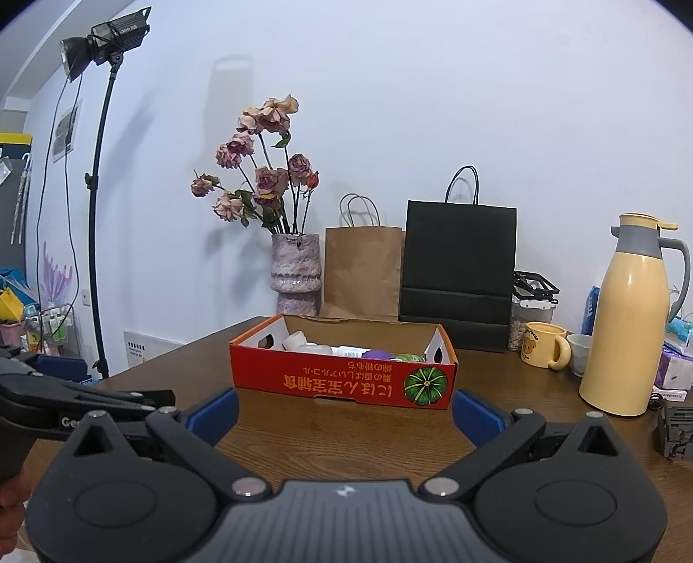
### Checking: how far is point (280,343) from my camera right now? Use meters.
0.634 m

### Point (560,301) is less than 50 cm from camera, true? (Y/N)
N

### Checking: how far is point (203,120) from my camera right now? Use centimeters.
100.5 cm

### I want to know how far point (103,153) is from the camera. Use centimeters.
120.0 cm

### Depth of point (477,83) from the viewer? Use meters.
0.740 m

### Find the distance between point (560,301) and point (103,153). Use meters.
1.953 m

